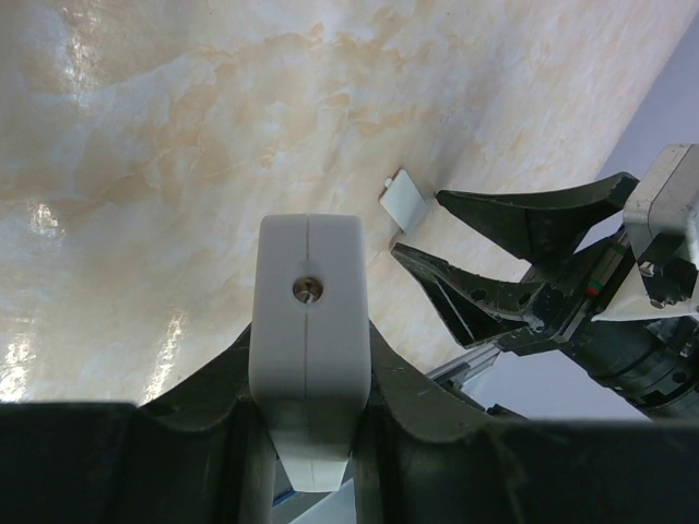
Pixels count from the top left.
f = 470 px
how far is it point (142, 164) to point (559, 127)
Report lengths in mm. 436 mm
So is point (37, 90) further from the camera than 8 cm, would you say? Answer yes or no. yes
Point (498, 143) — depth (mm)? 378 mm
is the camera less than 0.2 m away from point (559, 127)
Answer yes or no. no
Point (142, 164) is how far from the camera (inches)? 5.9 in
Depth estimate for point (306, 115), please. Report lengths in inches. 7.8 in
